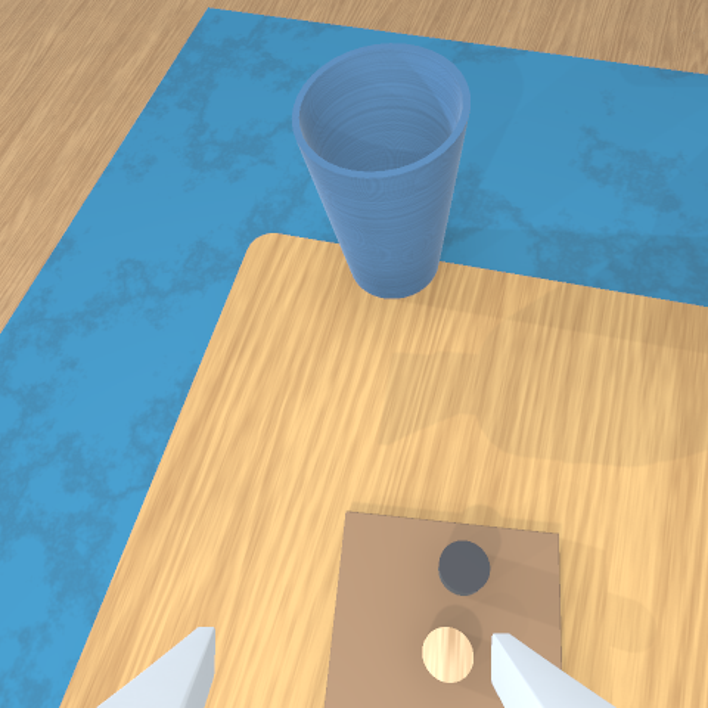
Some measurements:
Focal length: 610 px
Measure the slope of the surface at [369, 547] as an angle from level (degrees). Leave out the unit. 0
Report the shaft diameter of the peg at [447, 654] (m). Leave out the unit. 0.019
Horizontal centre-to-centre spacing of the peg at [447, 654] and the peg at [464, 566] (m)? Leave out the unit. 0.033
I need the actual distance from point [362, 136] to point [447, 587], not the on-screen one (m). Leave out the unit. 0.207
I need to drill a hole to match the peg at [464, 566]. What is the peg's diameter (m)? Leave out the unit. 0.020
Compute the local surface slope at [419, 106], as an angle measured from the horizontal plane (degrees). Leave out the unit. 84
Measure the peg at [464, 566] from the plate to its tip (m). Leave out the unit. 0.021
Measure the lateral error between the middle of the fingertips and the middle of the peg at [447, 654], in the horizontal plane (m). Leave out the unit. 0.025
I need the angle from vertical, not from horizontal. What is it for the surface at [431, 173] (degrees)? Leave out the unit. 5
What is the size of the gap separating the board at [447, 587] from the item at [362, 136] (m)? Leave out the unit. 0.115
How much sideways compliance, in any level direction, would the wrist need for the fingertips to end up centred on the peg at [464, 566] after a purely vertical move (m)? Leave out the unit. 0.044
